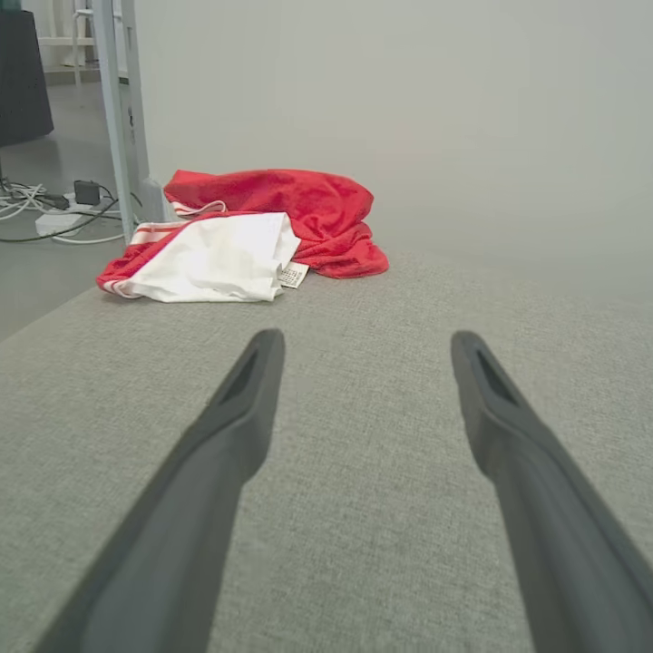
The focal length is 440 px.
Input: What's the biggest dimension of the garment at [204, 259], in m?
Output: approx. 0.145 meters
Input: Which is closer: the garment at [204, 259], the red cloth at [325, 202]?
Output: the garment
